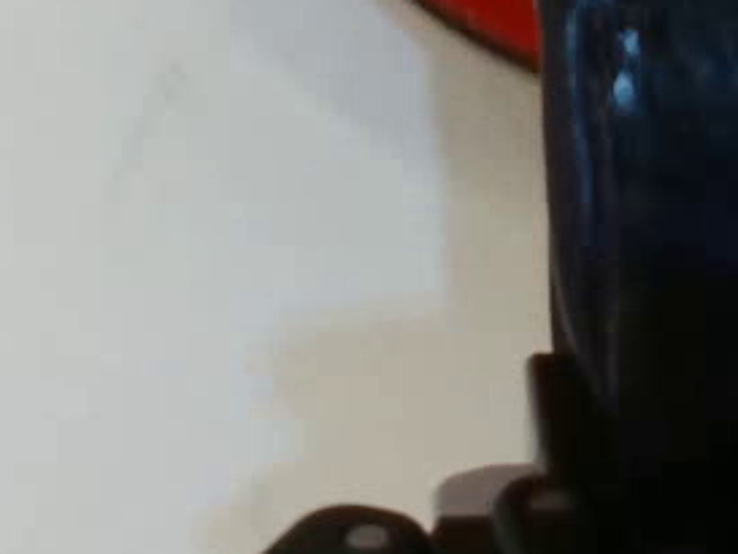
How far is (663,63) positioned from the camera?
0.155 meters

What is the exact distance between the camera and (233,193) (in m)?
0.394

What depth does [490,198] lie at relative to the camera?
0.375 meters

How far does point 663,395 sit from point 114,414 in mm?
251

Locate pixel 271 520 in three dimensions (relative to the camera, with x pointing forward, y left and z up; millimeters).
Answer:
(385, 22, -56)

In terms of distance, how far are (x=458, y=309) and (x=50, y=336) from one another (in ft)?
0.339

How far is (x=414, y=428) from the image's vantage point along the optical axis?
377 mm

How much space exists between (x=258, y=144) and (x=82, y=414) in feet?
0.257

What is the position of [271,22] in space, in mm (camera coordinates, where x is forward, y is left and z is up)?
(394, 24, 62)

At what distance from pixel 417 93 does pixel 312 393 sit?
7.5 cm

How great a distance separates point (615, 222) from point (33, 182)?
272 millimetres

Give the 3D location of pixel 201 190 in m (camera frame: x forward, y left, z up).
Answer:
(0.396, 0.041, 0.021)

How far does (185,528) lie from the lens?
0.392 m

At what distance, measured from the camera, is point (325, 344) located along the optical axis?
384 millimetres

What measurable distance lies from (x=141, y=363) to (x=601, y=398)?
0.796ft

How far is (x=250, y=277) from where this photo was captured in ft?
1.283

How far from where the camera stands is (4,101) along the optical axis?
0.414 metres

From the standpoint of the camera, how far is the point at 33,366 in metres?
0.406
